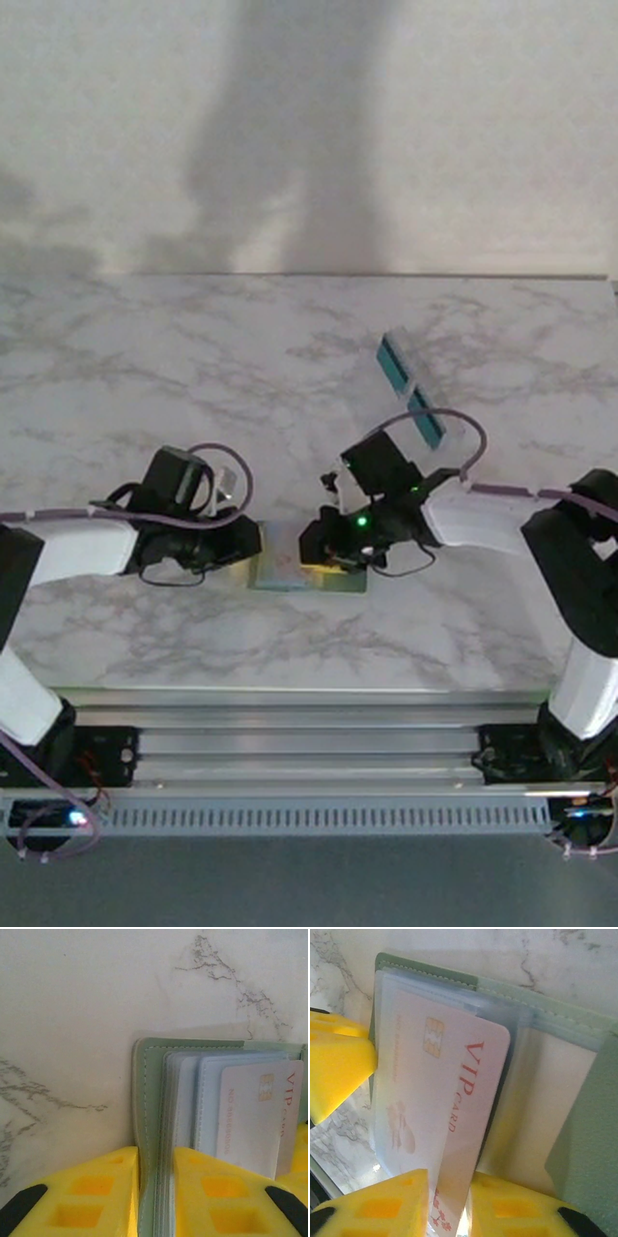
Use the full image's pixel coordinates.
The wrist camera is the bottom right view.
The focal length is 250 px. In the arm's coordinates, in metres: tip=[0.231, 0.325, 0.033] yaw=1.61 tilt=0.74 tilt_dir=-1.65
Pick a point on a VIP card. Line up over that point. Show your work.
VIP card: at (439, 1102)
Where the gripper would land: (447, 1182)
Error right in the image ~ -0.005 m
Error up in the image ~ 0.030 m
Image right, in the arm's axes = (cos(yaw), sin(yaw)) = (cos(1.61), sin(1.61)) = (-0.039, 0.999)
Image up, in the arm's axes = (-sin(yaw), cos(yaw)) = (-0.999, -0.039)
Move = error right * image right + error up * image up = -0.005 * (-0.039, 0.999) + 0.030 * (-0.999, -0.039) = (-0.030, -0.006) m
Target = tip + move = (0.231, 0.325) + (-0.030, -0.006) = (0.201, 0.319) m
Length of the move = sqrt((-0.030)**2 + (-0.006)**2) = 0.031 m
Lined up before the move (within 0.02 m)? 0.031 >= 0.02, so no
